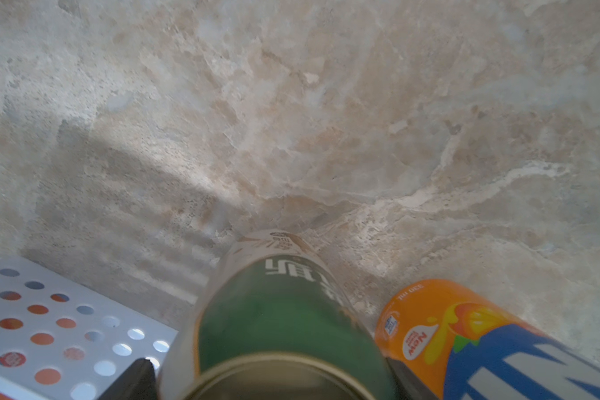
1. does the tool need to go right to center on the orange can
Answer yes or no.
yes
